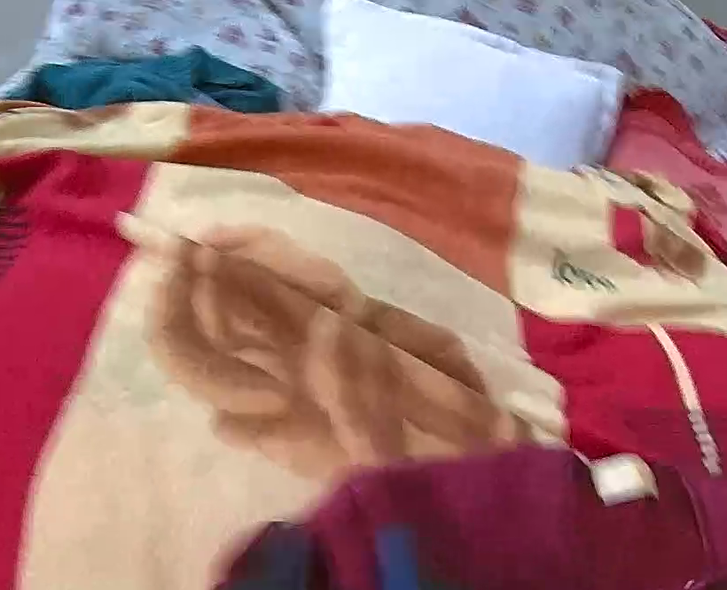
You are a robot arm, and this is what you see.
- How big is the depth gap between the white pillow at (462, 75) and the patterned blanket at (63, 368)? Use mm.
- About 430mm
- Which has the lower depth value, the maroon garment at (568, 562) or the spot at pixel (652, 78)?
- The maroon garment at (568, 562)
- the spot at pixel (328, 302) further from lens than the spot at pixel (619, 307)
- No
- Is the spot at pixel (710, 337) more in the foreground than the spot at pixel (315, 82)?
- Yes
- Which would the camera see as farther away: the spot at pixel (676, 25) or the spot at pixel (580, 468)?
- The spot at pixel (676, 25)
- I'm wondering how far the white pillow at (462, 75) is from the maroon garment at (568, 562). Use mm.
- About 589mm
